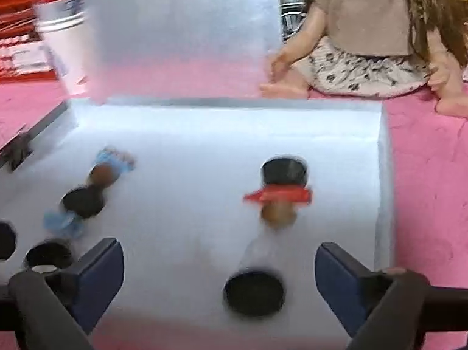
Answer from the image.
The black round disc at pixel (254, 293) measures 0.034m across.
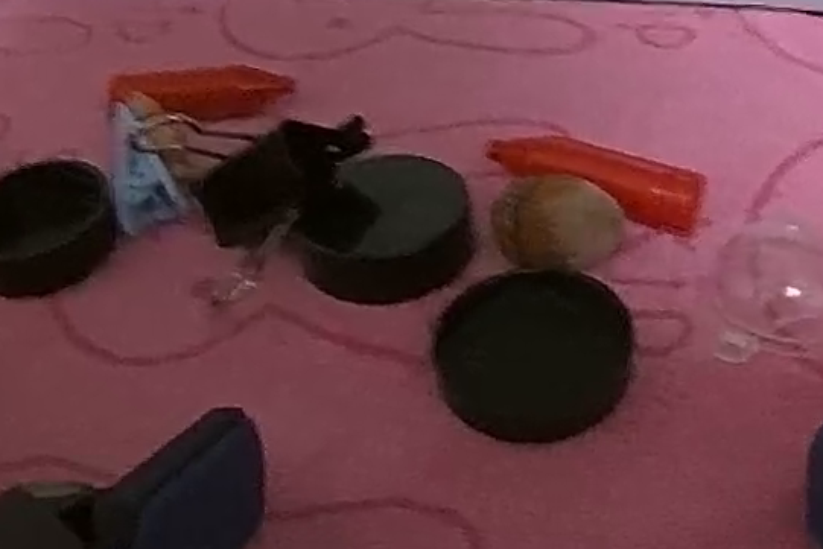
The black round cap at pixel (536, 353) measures 0.033m across.
